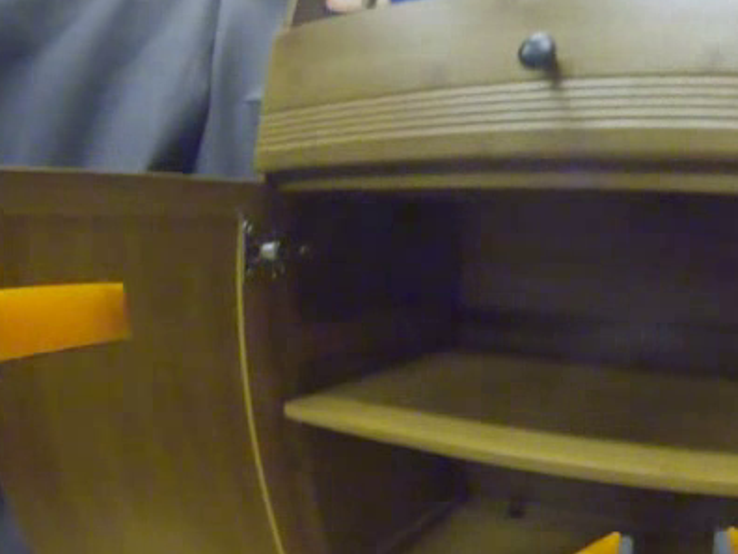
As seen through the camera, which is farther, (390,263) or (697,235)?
(390,263)

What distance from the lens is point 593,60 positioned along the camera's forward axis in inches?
12.46

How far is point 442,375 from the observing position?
0.55 meters

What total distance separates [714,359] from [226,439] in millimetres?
456

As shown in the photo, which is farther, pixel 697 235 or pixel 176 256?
pixel 697 235

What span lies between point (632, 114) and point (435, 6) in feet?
0.60

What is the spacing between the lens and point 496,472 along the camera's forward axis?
735mm

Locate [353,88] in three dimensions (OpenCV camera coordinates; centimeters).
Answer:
(-2.2, -15.3, 42.9)

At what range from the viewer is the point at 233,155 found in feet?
2.83

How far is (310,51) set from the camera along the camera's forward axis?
464mm

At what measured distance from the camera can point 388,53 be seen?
16.21 inches

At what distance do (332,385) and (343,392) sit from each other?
0.106 ft

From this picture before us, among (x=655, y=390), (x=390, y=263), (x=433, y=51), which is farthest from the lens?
(x=390, y=263)

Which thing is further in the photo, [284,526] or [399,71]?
[284,526]

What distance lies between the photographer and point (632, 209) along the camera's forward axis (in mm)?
545

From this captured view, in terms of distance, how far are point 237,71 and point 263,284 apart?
0.53 metres

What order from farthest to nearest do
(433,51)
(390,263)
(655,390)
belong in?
1. (390,263)
2. (655,390)
3. (433,51)

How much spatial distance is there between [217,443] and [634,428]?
32.5cm

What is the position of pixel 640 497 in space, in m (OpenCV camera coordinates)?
(0.307, 0.309, 0.626)

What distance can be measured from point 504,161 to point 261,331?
0.824 ft

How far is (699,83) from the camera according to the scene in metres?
0.28

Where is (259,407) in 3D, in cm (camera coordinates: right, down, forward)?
(-9.8, 11.6, 48.8)

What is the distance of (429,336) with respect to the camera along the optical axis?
2.139 ft
